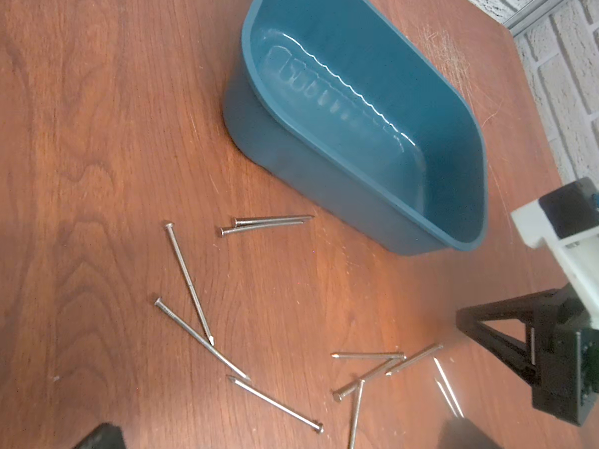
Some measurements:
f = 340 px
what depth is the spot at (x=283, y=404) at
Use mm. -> Its depth is about 217 millimetres.
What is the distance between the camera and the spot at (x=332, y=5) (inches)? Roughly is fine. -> Roughly 12 inches from the viewpoint.
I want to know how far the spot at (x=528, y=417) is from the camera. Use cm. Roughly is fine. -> About 36 centimetres.
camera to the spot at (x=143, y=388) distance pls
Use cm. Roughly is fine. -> That's 18 centimetres.
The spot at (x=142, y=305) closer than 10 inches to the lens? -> yes
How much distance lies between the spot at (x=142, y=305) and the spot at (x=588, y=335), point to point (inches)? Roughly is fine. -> Just about 11 inches.
